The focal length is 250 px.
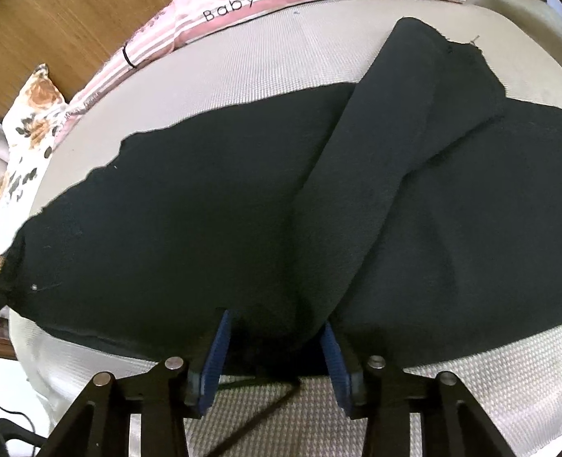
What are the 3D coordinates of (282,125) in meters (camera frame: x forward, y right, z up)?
(0.173, 0.001, 0.075)

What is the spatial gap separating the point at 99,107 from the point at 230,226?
0.539 metres

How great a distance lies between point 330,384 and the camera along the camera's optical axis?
0.348ft

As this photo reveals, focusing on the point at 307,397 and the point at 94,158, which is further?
the point at 94,158

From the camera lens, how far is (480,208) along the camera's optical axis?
11.6 cm

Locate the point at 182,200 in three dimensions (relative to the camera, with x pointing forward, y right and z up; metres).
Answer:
(0.176, -0.073, 0.022)

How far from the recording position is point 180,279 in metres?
0.154

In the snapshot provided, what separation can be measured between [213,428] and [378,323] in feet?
0.367

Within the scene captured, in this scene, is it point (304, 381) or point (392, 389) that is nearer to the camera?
point (392, 389)

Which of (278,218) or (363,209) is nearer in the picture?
(363,209)

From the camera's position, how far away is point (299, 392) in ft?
0.356

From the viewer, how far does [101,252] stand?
0.190 meters

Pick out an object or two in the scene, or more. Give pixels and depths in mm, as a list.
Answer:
- legs (235, 226): 155 mm

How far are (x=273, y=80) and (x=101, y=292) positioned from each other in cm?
25.5

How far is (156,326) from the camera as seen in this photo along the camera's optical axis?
0.145 m

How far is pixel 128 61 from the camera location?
1.197 feet

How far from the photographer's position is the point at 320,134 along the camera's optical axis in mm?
161

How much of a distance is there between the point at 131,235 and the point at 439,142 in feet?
0.793
